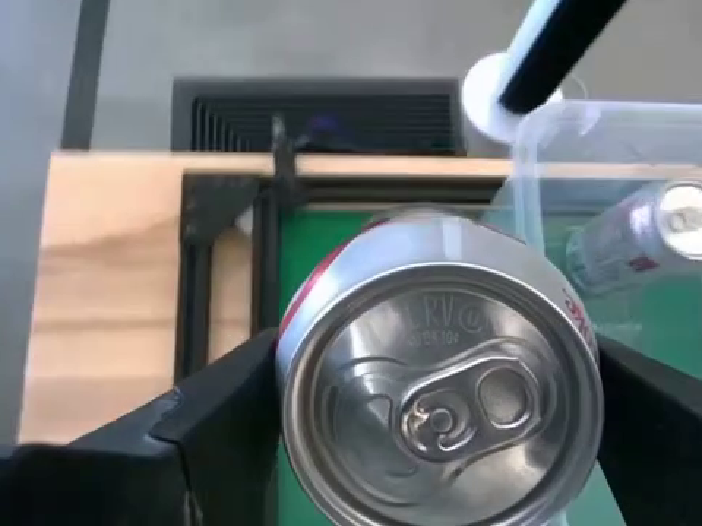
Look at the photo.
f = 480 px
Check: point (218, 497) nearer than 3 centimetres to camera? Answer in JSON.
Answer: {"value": false}
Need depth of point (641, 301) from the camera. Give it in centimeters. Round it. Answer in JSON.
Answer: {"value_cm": 40}
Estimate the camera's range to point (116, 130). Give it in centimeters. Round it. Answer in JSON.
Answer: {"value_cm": 131}
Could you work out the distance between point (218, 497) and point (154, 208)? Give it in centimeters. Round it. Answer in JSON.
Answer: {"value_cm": 37}
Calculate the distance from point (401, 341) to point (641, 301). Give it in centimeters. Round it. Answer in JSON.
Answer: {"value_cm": 40}
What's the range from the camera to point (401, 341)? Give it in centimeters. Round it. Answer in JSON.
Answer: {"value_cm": 8}
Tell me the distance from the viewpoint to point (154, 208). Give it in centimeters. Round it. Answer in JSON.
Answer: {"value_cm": 40}
